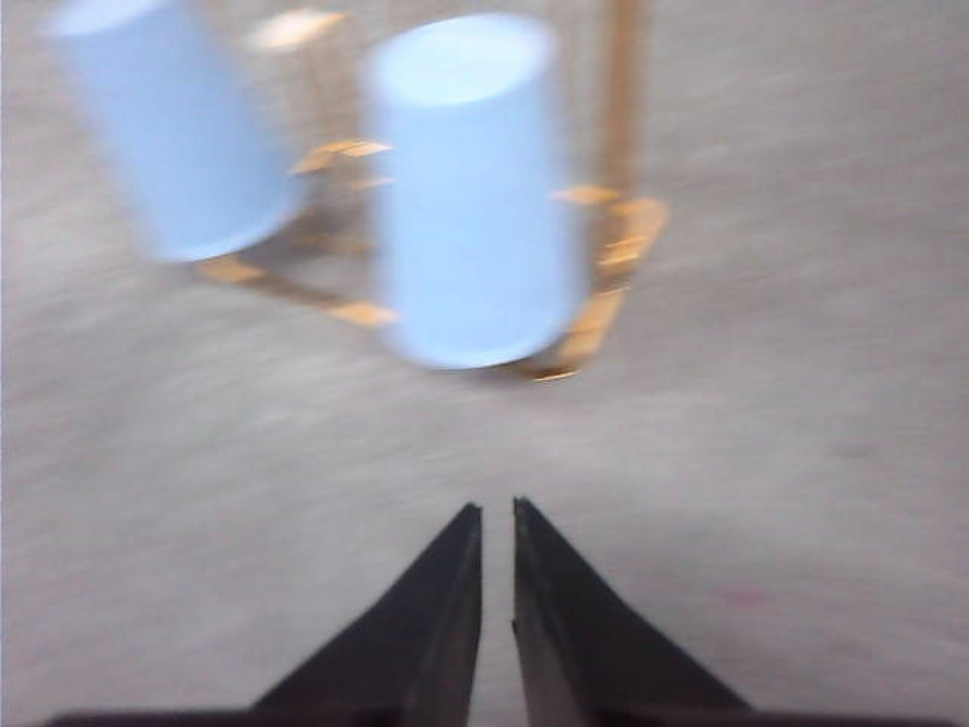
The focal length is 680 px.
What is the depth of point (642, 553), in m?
0.265
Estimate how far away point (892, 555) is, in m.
0.255
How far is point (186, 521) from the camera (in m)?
0.296
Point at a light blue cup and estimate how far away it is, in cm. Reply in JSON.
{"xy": [197, 158], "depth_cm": 31.3}
